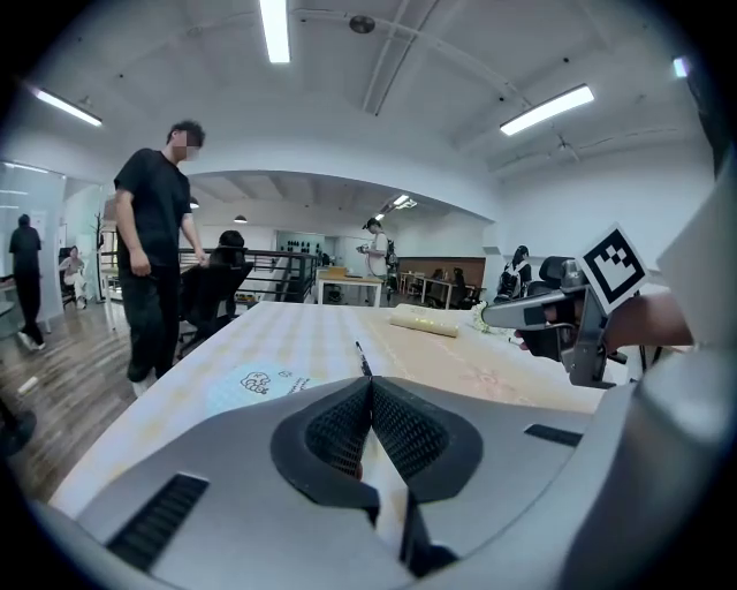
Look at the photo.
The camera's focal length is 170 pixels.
Of the spot at x=438, y=251 and the spot at x=434, y=202, the lower depth value goes to the spot at x=434, y=202.
In camera coordinates, the spot at x=287, y=151 has a depth of 2.05 m.
Looking through the camera, the spot at x=443, y=151 is about 2.61 m away.
In this image, the depth of the spot at x=337, y=417 is roughly 0.08 m.
